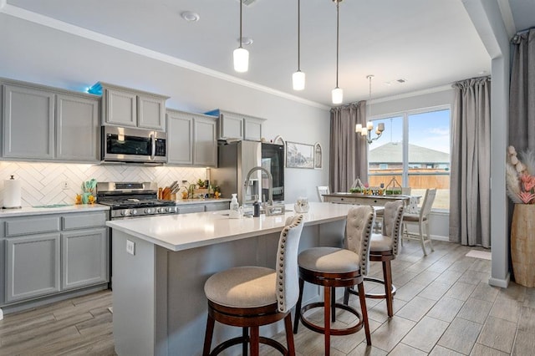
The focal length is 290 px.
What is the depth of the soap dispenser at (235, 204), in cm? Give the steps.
Opposite edges: (234, 193), (234, 218)
Physical span ≈ 19.3 cm
Apparent span = 218 - 193 = 25 px
Distance from the camera = focal length · physical span / apparent span = 290 · 19.3 / 25 = 223.9 cm
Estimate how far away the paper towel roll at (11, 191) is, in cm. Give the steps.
Opposite edges: (11, 174), (11, 208)
Physical span ≈ 34.1 cm
Apparent span = 208 - 174 = 34 px
Distance from the camera = focal length · physical span / apparent span = 290 · 34.1 / 34 = 290.9 cm
